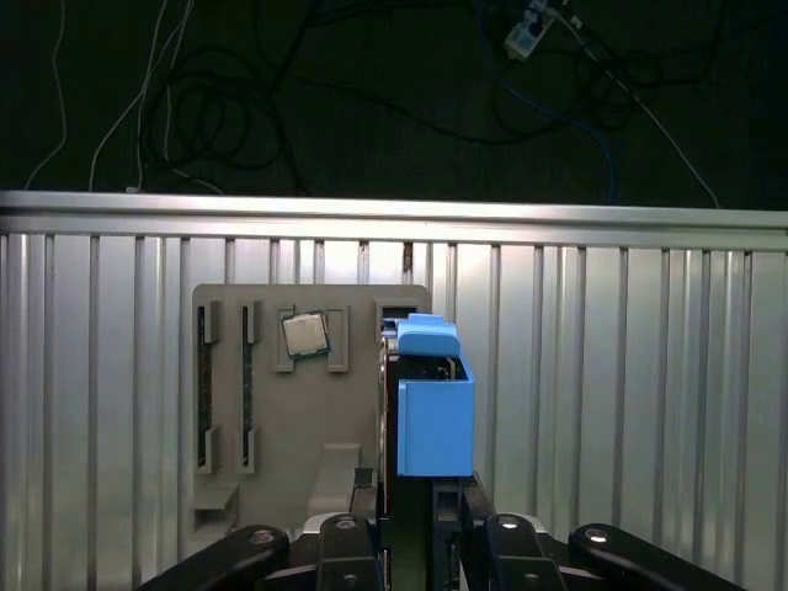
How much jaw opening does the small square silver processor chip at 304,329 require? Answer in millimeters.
roughly 36 millimeters
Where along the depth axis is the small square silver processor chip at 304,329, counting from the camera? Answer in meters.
roughly 0.417 meters
